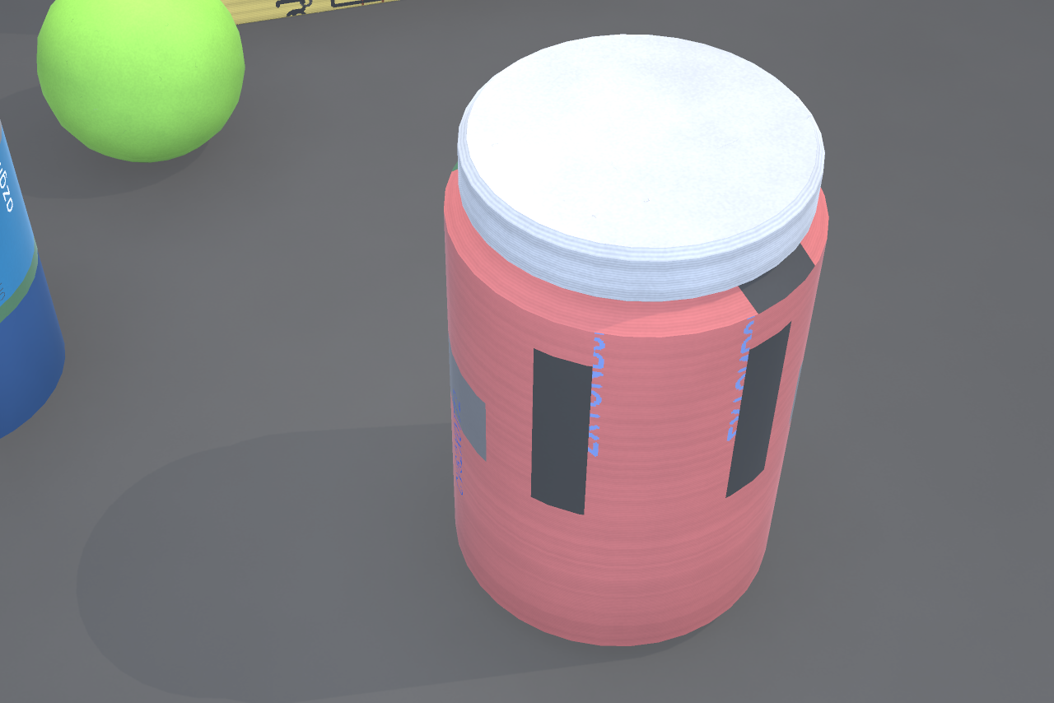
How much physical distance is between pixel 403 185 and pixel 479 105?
20.3cm

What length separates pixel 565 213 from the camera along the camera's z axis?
0.32 m

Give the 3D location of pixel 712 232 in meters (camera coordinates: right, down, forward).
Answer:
(0.038, -0.024, 0.312)

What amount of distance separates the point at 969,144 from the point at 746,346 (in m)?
0.27

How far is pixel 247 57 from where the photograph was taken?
1.958 feet

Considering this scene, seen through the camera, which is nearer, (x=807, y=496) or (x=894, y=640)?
(x=894, y=640)

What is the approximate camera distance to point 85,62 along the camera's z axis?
0.50m

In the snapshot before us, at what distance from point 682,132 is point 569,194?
0.03 m

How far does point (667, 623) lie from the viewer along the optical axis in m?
0.40

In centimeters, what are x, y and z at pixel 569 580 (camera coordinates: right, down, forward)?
(1.1, 5.7, 38.2)

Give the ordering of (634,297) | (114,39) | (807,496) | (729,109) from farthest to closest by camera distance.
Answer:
(114,39), (807,496), (729,109), (634,297)

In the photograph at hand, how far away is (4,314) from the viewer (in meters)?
0.43

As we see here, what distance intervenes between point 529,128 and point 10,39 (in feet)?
1.13

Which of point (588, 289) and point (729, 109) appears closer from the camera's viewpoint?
point (588, 289)

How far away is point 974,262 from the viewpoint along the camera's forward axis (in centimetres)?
51.6

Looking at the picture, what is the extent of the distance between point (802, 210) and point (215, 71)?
0.871 ft

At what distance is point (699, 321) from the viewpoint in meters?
0.32

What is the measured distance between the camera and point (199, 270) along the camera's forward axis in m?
0.51

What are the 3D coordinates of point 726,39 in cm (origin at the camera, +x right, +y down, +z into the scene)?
(8.0, -12.5, 60.9)

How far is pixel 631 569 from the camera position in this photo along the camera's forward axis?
0.38 m

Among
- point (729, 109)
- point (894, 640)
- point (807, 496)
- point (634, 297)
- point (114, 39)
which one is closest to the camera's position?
point (634, 297)

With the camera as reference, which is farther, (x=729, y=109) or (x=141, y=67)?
(x=141, y=67)

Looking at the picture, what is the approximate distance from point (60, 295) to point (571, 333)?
241 millimetres
